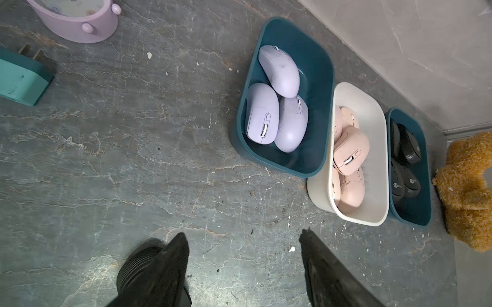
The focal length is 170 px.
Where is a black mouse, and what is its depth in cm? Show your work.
Position in the image: (410, 155)
Opposite edges: (409, 130), (410, 164)
Size in the image = √((410 - 409)² + (164 - 130)²) = 34 px
Physical size ≈ 7.9 cm
Distance = focal length × physical size / size in the image = 170 × 7.9 / 34 = 39.5 cm
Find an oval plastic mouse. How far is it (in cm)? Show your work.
Position in the image: (279, 66)
Opposite edges: (268, 45), (294, 96)
Size in the image = √((294 - 268)² + (96 - 45)²) = 57 px
Physical size ≈ 10.4 cm
Distance = focal length × physical size / size in the image = 170 × 10.4 / 57 = 31.0 cm
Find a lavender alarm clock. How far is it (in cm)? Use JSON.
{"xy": [82, 20], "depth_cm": 20.7}
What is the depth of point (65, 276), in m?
0.189
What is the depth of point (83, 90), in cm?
22.5
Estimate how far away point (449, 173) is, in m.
0.513
